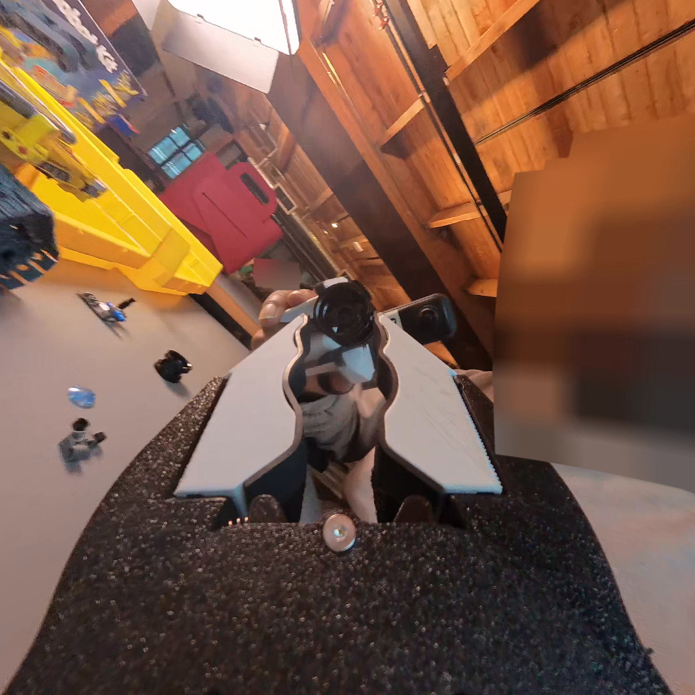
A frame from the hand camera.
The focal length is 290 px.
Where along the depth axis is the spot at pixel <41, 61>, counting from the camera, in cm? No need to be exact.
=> From the viewpoint of this photo, the spot at pixel <41, 61> is 42 centimetres away.
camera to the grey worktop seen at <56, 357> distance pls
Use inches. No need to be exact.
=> The grey worktop seen at <56, 357> appears at a camera distance of 8 inches.
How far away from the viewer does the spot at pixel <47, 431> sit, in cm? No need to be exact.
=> The camera sees the spot at pixel <47, 431> at a depth of 16 centimetres.
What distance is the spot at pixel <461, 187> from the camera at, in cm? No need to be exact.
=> The distance from the camera to the spot at pixel <461, 187> is 352 centimetres.
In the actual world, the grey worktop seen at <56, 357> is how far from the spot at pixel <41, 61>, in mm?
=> A straight line from the grey worktop seen at <56, 357> to the spot at pixel <41, 61> would be 525 millimetres long.
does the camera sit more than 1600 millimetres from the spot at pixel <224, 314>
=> nope
